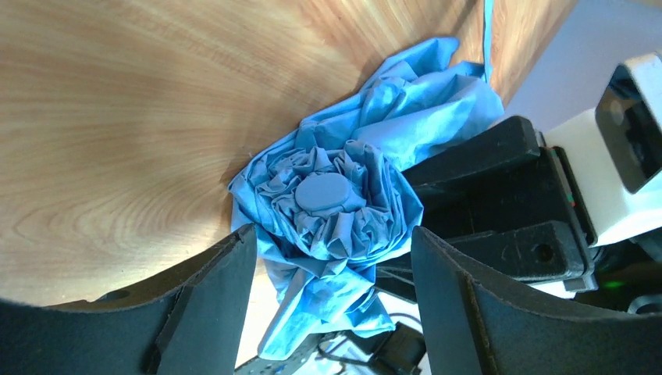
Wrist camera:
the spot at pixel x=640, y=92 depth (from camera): 0.116 metres
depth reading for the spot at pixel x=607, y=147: 0.143 metres
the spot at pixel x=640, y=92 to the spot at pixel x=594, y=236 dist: 0.062 metres
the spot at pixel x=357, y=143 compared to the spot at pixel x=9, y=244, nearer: the spot at pixel x=9, y=244
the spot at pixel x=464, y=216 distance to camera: 0.182 metres
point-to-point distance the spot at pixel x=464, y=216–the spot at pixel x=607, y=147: 0.070 metres
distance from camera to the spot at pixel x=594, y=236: 0.146 metres
